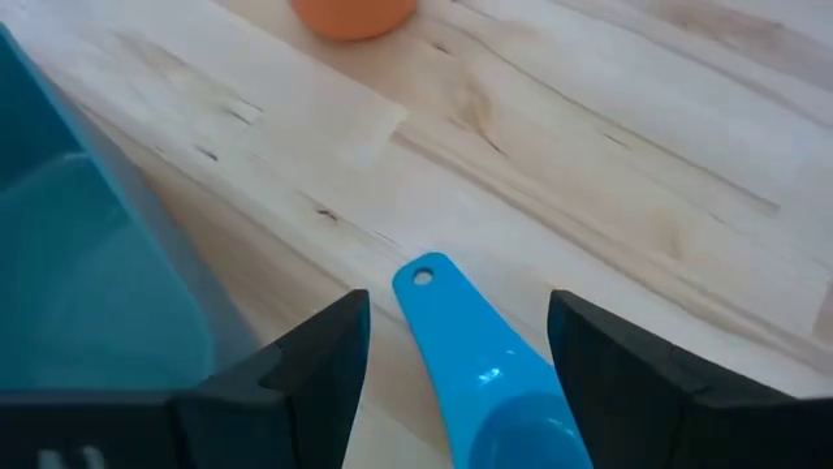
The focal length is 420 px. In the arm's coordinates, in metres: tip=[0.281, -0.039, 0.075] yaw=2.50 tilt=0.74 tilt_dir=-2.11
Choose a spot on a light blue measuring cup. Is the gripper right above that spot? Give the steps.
Light blue measuring cup: pixel (484, 371)
Where the gripper would land: (461, 345)
Gap right in the image ≈ 0.008 m
Gap up in the image ≈ -0.010 m
Image right, in the arm's axes = (cos(yaw), sin(yaw)) = (cos(2.50), sin(2.50)) = (-0.801, 0.598)
Image up, in the arm's axes = (-sin(yaw), cos(yaw)) = (-0.598, -0.801)
Move = gap right × image right + gap up × image up = 0.008 × (-0.801, 0.598) + (-0.010) × (-0.598, -0.801) = (0.000, 0.013) m
Target = tip + move = (0.281, -0.039) + (0.000, 0.013) = (0.281, -0.026) m
Length of the move = √(0.000² + 0.013²) = 0.013 m
Lined up (within 0.02 m)? 0.013 < 0.02, so yes
